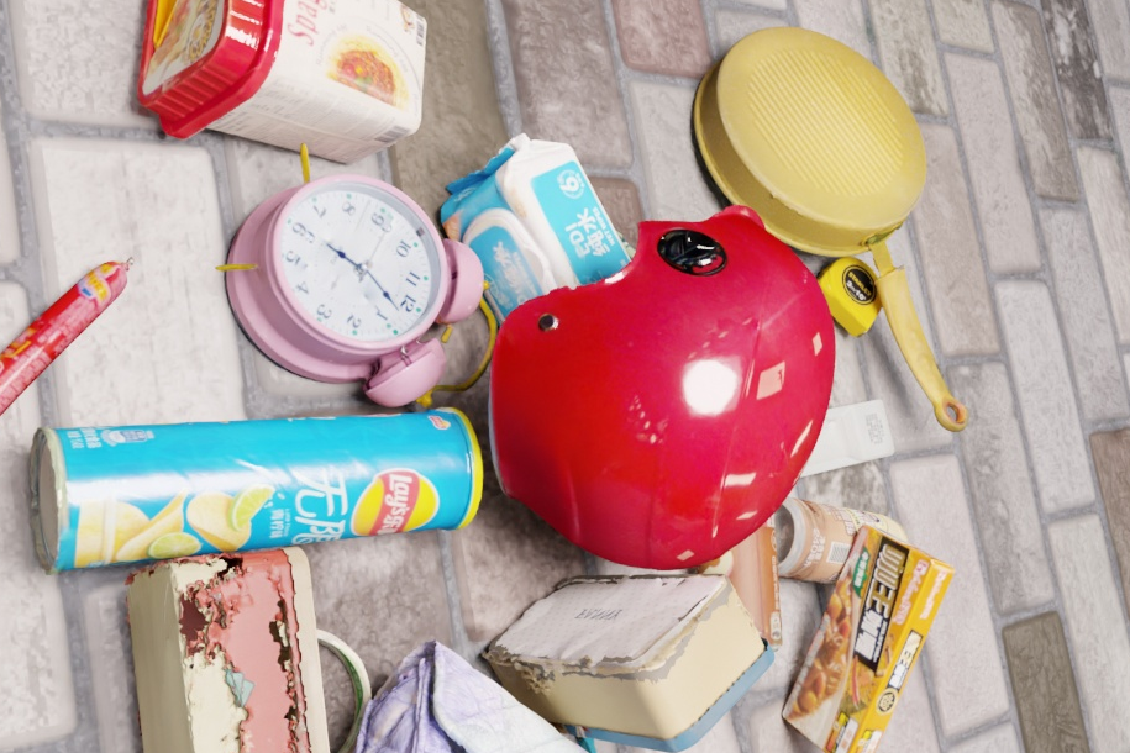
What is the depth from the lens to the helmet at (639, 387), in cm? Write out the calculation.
Edge pixels: (660, 221), (660, 569)
Real span across the view: about 20.5 cm
Apparent span = 569 - 221 = 348 px
Focal length: about 1130 px
Depth = focal length * real span / apparent span = 1130 * 20.5 / 348 = 66.6 cm
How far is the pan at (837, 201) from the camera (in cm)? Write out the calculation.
Edge pixels: (692, 106), (967, 419)
Real span across the view: about 33.4 cm
Apparent span = sqrt((967 - 692)^2 + (419 - 106)^2) = 417 px
Depth = focal length * real span / apparent span = 1130 * 33.4 / 417 = 90.5 cm
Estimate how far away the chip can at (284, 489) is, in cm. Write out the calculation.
Edge pixels: (30, 500), (483, 477)
Real span across the view: about 23.6 cm
Apparent span = sqrt((483 - 30)^2 + (500 - 477)^2) = 454 px
Depth = focal length * real span / apparent span = 1130 * 23.6 / 454 = 58.7 cm
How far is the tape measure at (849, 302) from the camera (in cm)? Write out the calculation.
Edge pixels: (836, 259), (866, 332)
Real span across the view: about 6.5 cm
Apparent span = sqrt((866 - 836)^2 + (332 - 259)^2) = 79 px
Depth = focal length * real span / apparent span = 1130 * 6.5 / 79 = 93.0 cm
